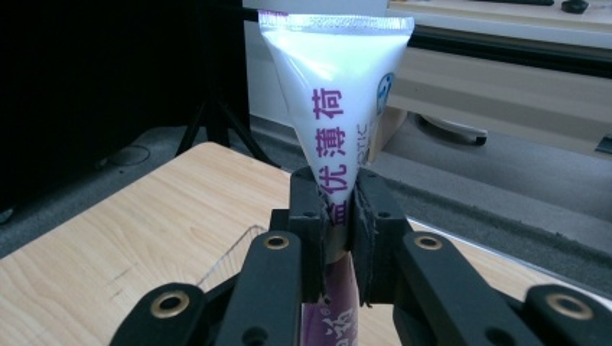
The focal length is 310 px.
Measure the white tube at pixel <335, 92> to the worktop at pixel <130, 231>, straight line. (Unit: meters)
Somewhere around 0.45 m.
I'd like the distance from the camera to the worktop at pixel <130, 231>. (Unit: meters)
0.44 m.
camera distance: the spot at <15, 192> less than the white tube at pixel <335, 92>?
No
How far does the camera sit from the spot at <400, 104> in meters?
It's roughly 1.37 m from the lens.
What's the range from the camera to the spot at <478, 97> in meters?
It's 1.19 m away.
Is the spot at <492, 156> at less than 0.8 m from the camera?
No
